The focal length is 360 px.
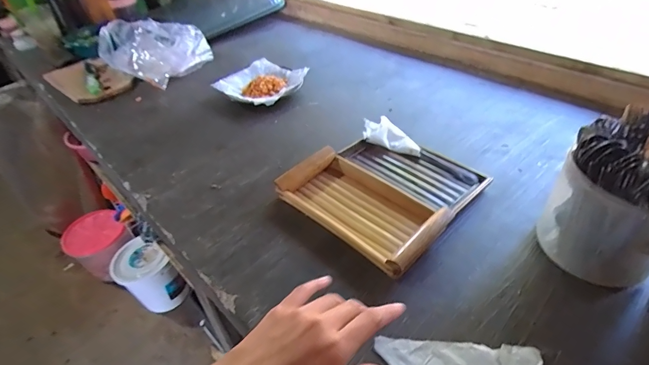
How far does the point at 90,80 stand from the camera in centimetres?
91.9

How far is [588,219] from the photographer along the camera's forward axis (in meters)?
0.418

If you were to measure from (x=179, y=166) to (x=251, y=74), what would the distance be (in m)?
0.338

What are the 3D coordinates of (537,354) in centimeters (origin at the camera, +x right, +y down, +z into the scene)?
(22.8, 18.4, 38.8)

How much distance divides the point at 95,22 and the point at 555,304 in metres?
1.385

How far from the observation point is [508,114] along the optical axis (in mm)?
753

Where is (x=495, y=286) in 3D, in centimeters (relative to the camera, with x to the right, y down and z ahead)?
(21.7, 13.2, 45.9)

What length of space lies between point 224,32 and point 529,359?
1111 mm

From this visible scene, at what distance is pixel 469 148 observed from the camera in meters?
0.670

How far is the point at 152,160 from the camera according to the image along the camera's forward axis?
710mm

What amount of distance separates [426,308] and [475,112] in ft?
1.592

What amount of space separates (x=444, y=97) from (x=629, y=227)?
504mm

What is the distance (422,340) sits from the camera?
0.411 metres

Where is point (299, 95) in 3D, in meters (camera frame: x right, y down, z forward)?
(-0.057, -0.200, 0.833)

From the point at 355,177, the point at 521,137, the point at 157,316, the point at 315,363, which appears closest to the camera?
the point at 315,363

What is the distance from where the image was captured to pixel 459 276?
0.472m

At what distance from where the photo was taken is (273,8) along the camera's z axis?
1.222 meters

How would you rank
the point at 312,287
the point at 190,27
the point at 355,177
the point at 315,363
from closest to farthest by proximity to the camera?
1. the point at 315,363
2. the point at 312,287
3. the point at 355,177
4. the point at 190,27

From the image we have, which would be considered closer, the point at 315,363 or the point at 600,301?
the point at 315,363

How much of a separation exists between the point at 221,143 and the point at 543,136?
2.043ft

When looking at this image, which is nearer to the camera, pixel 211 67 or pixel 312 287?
pixel 312 287

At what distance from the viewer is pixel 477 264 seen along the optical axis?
484mm

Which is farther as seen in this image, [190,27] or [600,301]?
[190,27]
